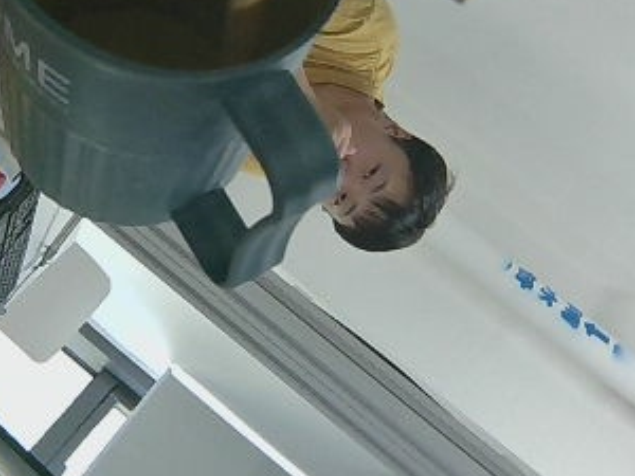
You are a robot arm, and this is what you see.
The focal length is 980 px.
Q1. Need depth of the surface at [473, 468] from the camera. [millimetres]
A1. 716 millimetres

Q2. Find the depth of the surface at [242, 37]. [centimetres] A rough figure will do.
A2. 24 centimetres

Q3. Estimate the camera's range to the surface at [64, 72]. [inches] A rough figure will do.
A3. 8 inches

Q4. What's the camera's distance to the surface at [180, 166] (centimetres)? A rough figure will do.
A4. 24 centimetres

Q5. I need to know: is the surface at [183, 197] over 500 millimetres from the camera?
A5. no

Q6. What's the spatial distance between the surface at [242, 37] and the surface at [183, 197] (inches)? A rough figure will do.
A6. 2 inches

